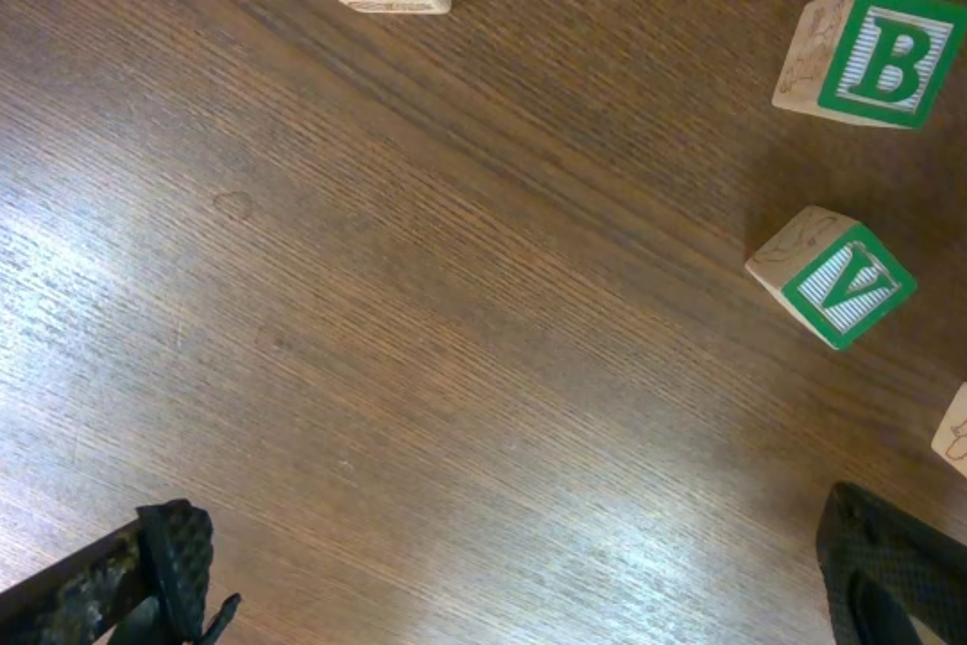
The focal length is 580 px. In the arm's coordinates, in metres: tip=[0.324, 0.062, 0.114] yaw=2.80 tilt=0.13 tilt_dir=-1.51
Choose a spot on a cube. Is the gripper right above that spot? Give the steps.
Cube: pixel (824, 266)
Spot straight below the gripper: (512, 304)
Offset right in the image ≈ 0.093 m
Offset up in the image ≈ 0.023 m
Image right, in the arm's axes = (cos(yaw), sin(yaw)) = (cos(2.80), sin(2.80)) = (-0.942, 0.335)
Image up, in the arm's axes = (-sin(yaw), cos(yaw)) = (-0.335, -0.942)
Move = offset right · image right + offset up · image up = 0.093 · (-0.942, 0.335) + 0.023 · (-0.335, -0.942) = (-0.095, 0.009) m
Goal = tip + move = (0.324, 0.062) + (-0.095, 0.009) = (0.229, 0.071) m
Length of the move = √((-0.095)² + 0.009²) = 0.095 m
Lined up (within 0.02 m)? 0.095 ≥ 0.02, so no
